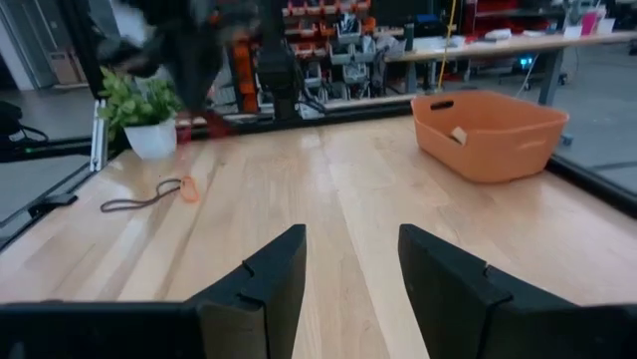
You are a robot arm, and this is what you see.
Measured only along the gripper's pointing direction, how far away from the fingertips is the small shallow orange plastic bin @ [525, 141]? Measure in centimetres. Round it. Format: JSON
Answer:
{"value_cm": 30}
My fingers vs the small shallow orange plastic bin @ [525, 141]: how far apart, left to right? Measure in centimetres. Round it. Format: JSON Use signs: + is right.
Answer:
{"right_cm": 24}
